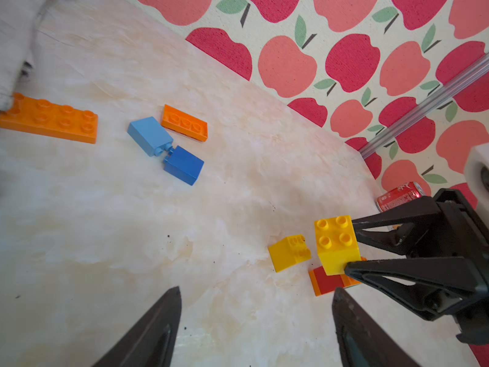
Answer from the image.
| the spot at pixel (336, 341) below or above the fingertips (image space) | below |
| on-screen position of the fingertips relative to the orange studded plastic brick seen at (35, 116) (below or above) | below |
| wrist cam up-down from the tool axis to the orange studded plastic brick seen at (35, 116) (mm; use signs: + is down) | -53 |
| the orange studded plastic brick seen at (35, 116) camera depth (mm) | 180 |
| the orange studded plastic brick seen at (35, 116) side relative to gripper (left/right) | left |
